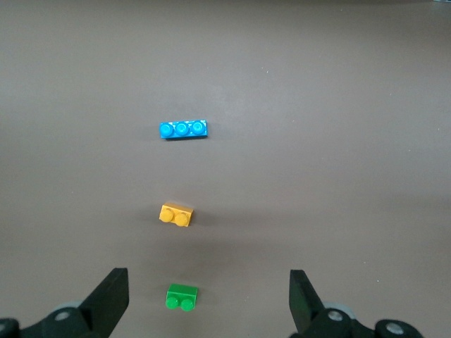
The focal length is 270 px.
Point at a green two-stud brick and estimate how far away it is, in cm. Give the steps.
Location: (182, 296)
Edges: (166, 295), (195, 299)
Size in the image = sqrt((195 - 166)**2 + (299 - 295)**2) = 29 px
Actual size ~ 6.3 cm
Distance = focal length * actual size / size in the image = 270 * 6.3 / 29 = 58.7 cm
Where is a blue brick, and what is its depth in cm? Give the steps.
Location: (177, 129)
Edges: (160, 131), (206, 128)
Size in the image = sqrt((206 - 160)**2 + (131 - 128)**2) = 46 px
Actual size ~ 9.2 cm
Distance = focal length * actual size / size in the image = 270 * 9.2 / 46 = 54.0 cm
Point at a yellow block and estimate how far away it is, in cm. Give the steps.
Location: (176, 214)
Edges: (161, 210), (190, 218)
Size in the image = sqrt((190 - 161)**2 + (218 - 210)**2) = 30 px
Actual size ~ 6.1 cm
Distance = focal length * actual size / size in the image = 270 * 6.1 / 30 = 54.9 cm
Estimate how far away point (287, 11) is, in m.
0.57
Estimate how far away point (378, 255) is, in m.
0.62
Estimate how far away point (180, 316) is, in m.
0.62
